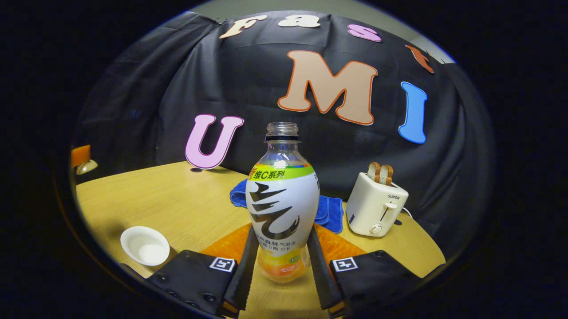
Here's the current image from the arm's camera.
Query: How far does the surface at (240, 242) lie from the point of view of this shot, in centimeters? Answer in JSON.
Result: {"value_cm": 9.5}
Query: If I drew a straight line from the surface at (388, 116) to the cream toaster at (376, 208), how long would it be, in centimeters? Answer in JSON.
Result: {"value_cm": 40.8}
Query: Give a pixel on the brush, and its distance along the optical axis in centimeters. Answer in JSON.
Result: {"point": null, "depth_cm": null}
